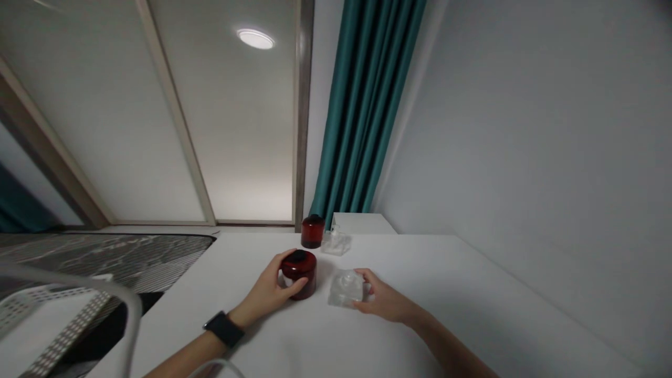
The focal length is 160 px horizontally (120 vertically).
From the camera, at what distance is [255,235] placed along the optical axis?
1.72 meters

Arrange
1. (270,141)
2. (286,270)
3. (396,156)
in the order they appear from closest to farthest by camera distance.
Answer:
(286,270)
(396,156)
(270,141)

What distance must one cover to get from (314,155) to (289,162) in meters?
0.67

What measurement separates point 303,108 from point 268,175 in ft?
3.32

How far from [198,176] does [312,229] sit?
1.46 meters

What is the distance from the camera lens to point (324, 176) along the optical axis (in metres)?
1.21

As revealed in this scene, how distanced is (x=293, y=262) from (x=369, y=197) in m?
1.07

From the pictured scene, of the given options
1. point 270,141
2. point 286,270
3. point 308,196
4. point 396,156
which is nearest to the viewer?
point 286,270

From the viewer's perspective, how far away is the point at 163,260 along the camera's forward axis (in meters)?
0.66

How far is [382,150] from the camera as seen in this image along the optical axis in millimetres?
1123

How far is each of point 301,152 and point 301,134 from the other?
0.546 ft

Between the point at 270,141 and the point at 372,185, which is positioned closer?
the point at 372,185

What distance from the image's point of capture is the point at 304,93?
998 millimetres

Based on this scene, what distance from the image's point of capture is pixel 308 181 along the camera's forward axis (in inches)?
51.85

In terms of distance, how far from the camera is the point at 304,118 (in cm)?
106.9

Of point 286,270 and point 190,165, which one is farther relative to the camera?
point 190,165

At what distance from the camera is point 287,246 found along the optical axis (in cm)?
162.4

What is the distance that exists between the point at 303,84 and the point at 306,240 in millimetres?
1142

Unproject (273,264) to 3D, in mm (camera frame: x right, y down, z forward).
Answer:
(-126, 197, 334)

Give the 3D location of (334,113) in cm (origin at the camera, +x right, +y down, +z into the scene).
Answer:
(-0.8, -60.9, 96.9)

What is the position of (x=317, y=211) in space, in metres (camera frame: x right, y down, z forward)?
(-0.154, 0.222, 1.386)

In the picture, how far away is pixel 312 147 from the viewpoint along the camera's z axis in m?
1.15

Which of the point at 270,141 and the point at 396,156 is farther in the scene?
the point at 270,141
